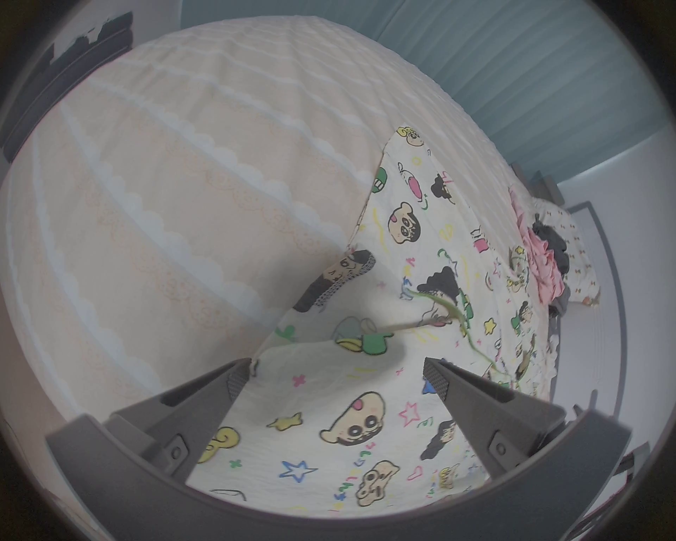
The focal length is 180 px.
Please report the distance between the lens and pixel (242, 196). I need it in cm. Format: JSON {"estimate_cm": 11.8}
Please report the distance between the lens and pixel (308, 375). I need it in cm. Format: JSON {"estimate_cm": 9.9}
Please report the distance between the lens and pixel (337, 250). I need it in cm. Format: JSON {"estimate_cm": 13.6}
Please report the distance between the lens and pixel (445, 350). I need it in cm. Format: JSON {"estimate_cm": 14.5}
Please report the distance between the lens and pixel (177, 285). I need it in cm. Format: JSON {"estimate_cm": 8.9}
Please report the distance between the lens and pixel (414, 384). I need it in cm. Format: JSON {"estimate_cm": 13.2}
